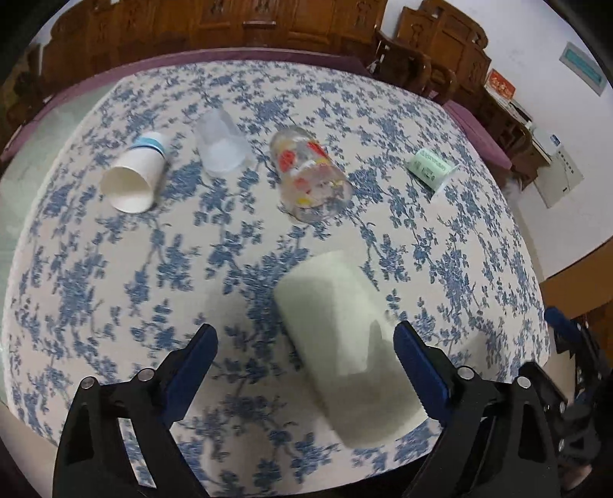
Q: Which has the larger depth value, the spot at (379, 117) or the spot at (367, 245)?
1. the spot at (367, 245)
2. the spot at (379, 117)
A: 2. the spot at (379, 117)
Q: I want to know how far the spot at (398, 278) is from the camera.
1. 24.9 cm
2. 50.0 cm
3. 12.4 cm
A: 1. 24.9 cm
Q: The spot at (222, 178) further away than the spot at (125, 276)?
1. Yes
2. No
A: 1. Yes
